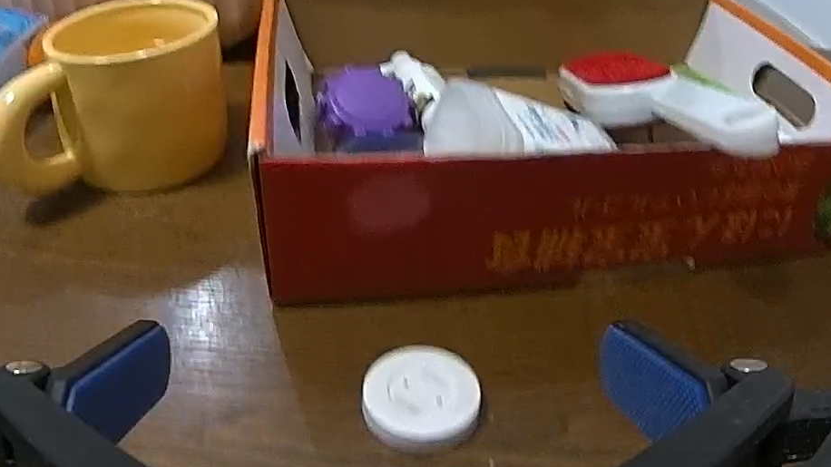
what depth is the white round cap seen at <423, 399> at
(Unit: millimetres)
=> Approximately 222 millimetres.
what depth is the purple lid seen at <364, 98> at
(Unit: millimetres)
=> Approximately 375 millimetres.
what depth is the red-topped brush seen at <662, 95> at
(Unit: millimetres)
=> Approximately 319 millimetres.
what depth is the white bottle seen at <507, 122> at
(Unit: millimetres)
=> Approximately 288 millimetres.
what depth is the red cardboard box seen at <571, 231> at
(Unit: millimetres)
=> Approximately 267 millimetres.
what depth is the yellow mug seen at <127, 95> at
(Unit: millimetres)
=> Approximately 311 millimetres.
